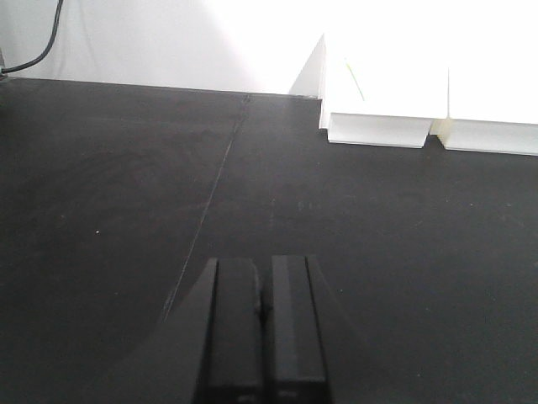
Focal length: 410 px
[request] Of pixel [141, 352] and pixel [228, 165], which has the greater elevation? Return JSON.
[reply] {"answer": "pixel [141, 352]"}
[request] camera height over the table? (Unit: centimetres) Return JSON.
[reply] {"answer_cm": 24.7}
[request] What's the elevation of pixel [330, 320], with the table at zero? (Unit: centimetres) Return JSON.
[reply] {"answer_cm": 18.0}
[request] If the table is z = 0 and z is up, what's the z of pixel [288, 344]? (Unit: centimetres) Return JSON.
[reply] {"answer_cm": 18.0}
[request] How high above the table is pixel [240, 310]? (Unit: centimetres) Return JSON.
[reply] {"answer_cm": 17.6}
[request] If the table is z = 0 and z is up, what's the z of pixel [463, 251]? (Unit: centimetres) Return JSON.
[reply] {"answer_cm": 0.0}
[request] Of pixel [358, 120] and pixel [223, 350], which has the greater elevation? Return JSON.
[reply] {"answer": "pixel [223, 350]"}
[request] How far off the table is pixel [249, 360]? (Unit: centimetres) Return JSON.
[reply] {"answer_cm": 17.9}
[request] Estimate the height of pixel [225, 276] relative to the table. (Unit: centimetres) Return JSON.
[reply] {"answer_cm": 17.4}
